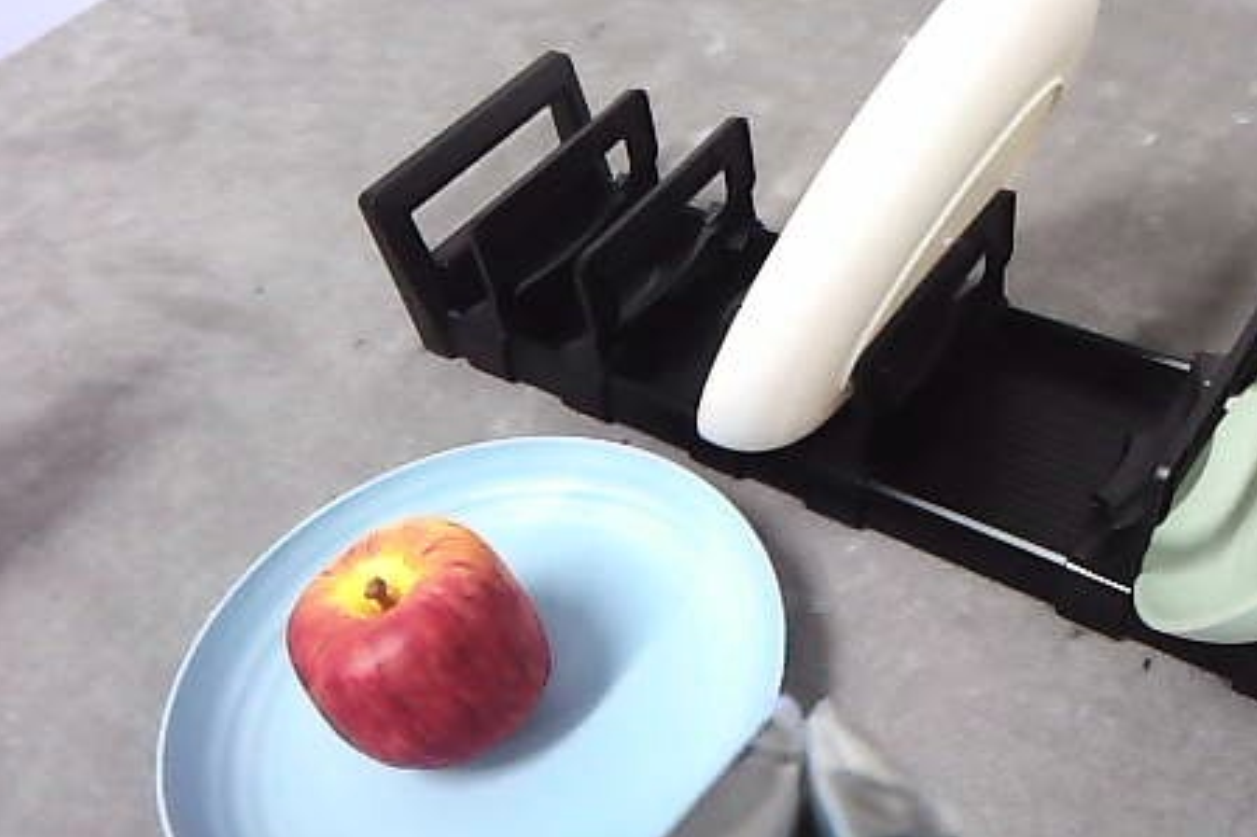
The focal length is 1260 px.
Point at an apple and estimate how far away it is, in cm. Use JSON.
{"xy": [421, 653], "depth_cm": 35.2}
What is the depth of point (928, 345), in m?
0.47
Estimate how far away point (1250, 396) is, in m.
0.44
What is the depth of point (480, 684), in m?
0.37
